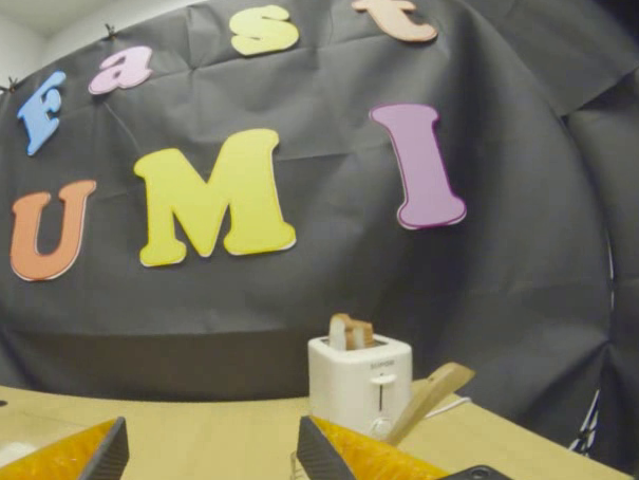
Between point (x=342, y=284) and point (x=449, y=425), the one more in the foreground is point (x=449, y=425).
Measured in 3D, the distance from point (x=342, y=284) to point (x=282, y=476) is 418 millimeters.
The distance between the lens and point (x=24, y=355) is 661 millimeters.
